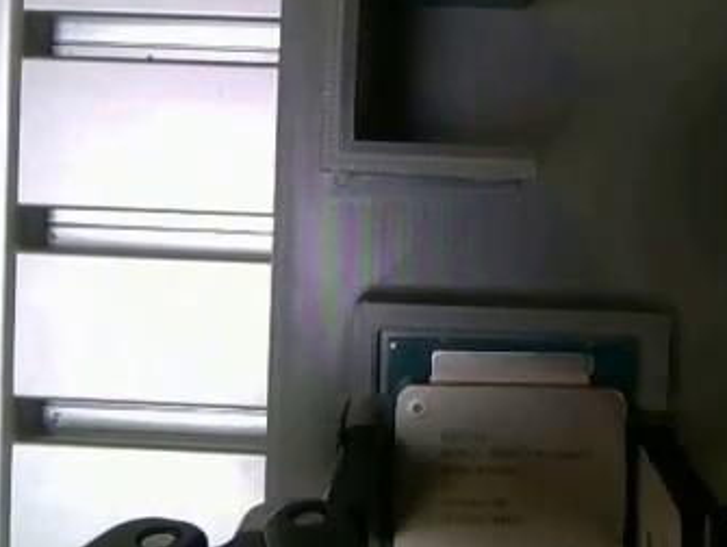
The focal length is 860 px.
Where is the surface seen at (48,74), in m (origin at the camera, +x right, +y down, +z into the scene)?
(-0.064, -0.040, 0.177)

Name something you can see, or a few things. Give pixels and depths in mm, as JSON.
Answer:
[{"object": "cpu", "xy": [513, 500], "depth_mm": 158}]

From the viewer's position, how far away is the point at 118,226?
18.1 cm

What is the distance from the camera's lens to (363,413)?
0.531 feet

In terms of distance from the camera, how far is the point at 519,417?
157mm

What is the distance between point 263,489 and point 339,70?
94 millimetres

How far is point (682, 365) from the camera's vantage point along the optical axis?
0.17 m

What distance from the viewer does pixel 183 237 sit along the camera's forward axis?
0.591 ft

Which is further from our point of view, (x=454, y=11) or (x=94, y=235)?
(x=94, y=235)

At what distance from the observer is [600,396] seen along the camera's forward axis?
15.6 cm

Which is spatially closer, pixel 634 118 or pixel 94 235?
pixel 634 118

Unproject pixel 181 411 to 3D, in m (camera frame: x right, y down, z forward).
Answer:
(-0.037, 0.028, 0.185)

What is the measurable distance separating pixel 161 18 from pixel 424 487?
10.6cm

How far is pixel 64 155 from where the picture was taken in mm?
179

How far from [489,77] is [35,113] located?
0.303 ft

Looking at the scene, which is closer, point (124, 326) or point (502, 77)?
point (502, 77)

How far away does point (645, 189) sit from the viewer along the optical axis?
161 millimetres
